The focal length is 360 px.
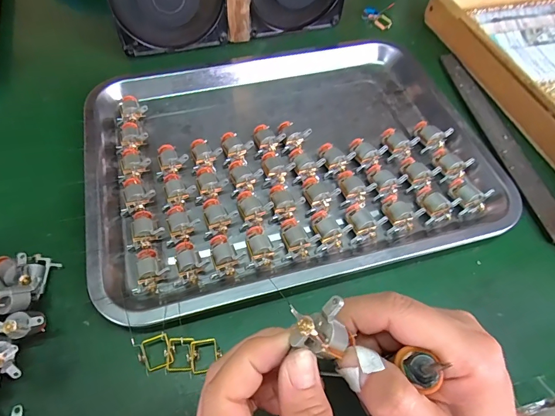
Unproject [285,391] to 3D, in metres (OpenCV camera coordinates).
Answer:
(0.003, 0.074, 0.146)

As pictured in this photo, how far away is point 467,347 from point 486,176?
229 mm

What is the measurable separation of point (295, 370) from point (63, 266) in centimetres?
21.8

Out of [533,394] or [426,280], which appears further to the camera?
[426,280]

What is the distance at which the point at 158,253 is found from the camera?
0.943ft

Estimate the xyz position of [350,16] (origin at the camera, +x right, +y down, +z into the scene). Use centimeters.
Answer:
(12.0, -31.8, 60.7)

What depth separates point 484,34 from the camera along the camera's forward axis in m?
0.413

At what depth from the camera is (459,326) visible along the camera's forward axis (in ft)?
0.519

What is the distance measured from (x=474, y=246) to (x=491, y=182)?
0.216 ft

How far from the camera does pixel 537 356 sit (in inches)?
10.16

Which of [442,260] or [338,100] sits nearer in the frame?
[442,260]

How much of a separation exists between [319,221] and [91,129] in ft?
0.740

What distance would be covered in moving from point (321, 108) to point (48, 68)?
0.329 meters

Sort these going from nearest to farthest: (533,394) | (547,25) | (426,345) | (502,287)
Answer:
(426,345), (533,394), (502,287), (547,25)

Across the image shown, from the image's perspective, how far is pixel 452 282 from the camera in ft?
0.959

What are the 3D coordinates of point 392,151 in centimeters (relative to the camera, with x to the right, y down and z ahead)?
(10.8, -5.3, 34.5)

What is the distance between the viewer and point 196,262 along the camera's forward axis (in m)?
0.267

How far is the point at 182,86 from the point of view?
387 mm

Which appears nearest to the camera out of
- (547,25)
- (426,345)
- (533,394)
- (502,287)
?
(426,345)

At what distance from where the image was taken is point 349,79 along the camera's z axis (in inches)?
16.24

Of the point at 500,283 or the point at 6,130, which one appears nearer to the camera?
the point at 500,283

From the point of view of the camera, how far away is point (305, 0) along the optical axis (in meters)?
0.439

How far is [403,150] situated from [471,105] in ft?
0.375
